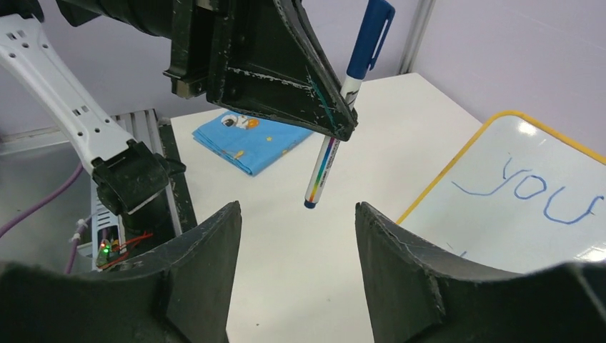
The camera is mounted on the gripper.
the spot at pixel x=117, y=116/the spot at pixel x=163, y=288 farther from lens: the spot at pixel x=117, y=116
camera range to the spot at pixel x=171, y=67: 6.4 inches
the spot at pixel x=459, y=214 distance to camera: 15.1 inches
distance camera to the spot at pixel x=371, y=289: 4.5 inches
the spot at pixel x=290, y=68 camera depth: 6.8 inches
